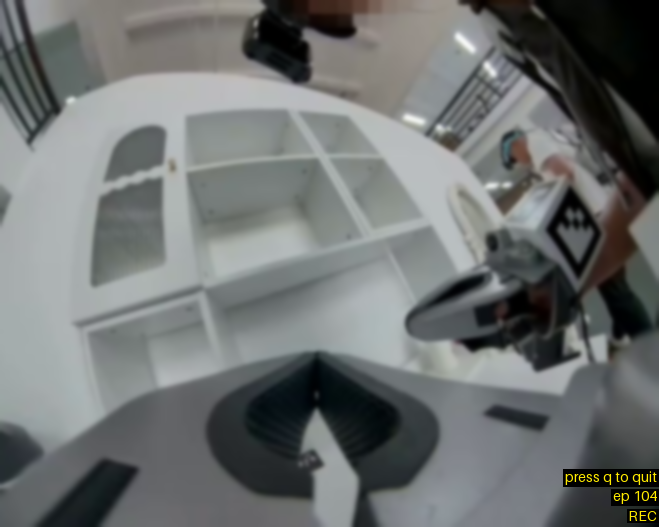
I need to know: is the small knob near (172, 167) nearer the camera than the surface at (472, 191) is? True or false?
True
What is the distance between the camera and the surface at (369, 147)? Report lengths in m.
The distance from the camera to the surface at (369, 147) is 0.723 m.
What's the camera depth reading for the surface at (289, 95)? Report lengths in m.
The camera sees the surface at (289, 95) at a depth of 1.169 m.
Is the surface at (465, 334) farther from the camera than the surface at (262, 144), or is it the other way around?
Of the surface at (465, 334) and the surface at (262, 144), the one with the larger depth is the surface at (262, 144).
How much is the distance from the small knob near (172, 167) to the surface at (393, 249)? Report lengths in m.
From the small knob near (172, 167) to the surface at (393, 249) it is 0.790 m.
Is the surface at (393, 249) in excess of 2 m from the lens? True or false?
False
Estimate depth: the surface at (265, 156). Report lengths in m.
The distance from the camera to the surface at (265, 156) is 0.795 m.
